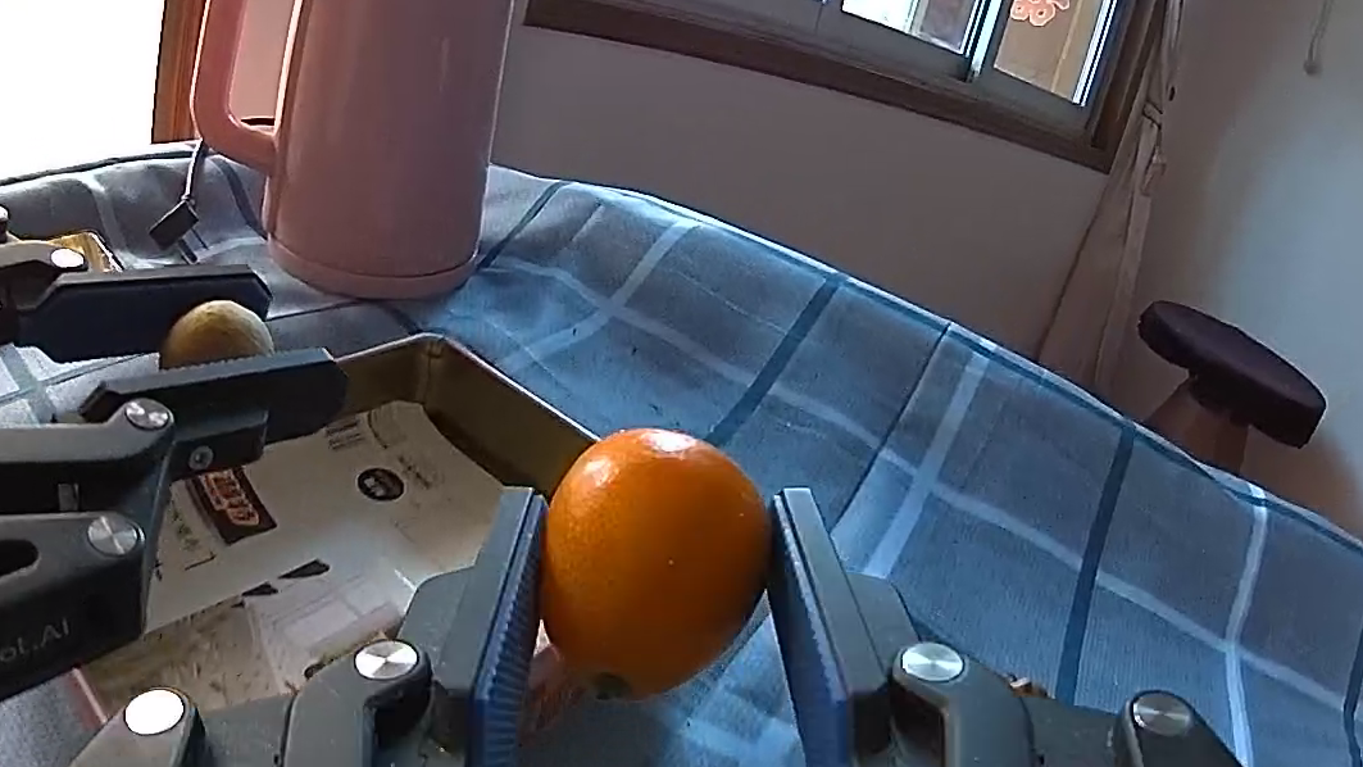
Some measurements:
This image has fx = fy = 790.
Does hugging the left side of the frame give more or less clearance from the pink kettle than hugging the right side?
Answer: less
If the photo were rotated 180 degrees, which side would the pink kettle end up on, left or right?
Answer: right
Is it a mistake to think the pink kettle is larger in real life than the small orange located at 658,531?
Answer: no
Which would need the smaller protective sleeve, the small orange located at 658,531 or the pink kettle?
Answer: the small orange
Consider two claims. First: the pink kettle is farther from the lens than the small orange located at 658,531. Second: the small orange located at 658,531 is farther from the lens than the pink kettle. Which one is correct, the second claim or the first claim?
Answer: the first claim
